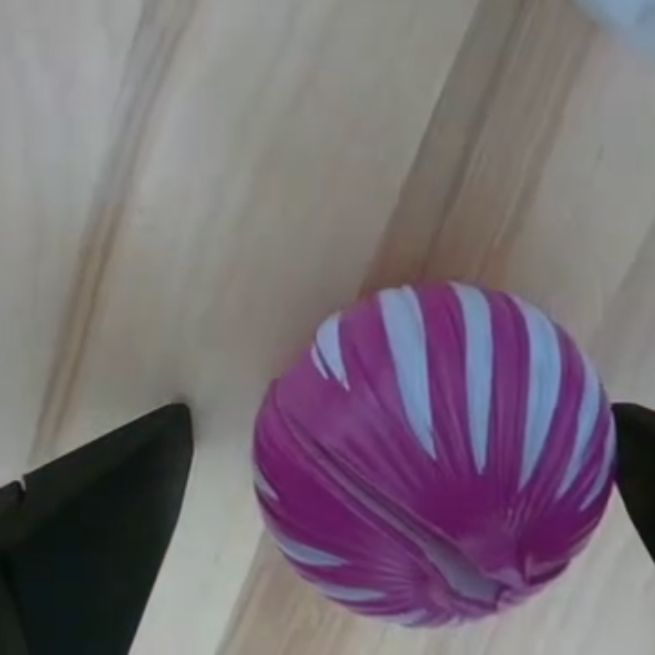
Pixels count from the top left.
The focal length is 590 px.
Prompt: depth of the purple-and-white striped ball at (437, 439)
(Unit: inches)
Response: 3.1 in

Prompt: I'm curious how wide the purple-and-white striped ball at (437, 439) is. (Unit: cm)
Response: 4.8 cm

